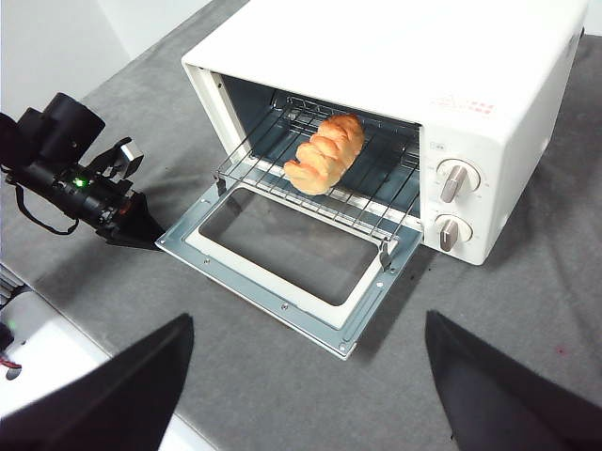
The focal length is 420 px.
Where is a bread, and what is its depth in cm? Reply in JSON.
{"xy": [324, 153], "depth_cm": 45.1}
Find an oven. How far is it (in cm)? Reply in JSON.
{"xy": [394, 56], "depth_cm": 39.6}
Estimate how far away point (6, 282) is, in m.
0.604
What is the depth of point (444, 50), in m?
0.386
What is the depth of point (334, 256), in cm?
52.5
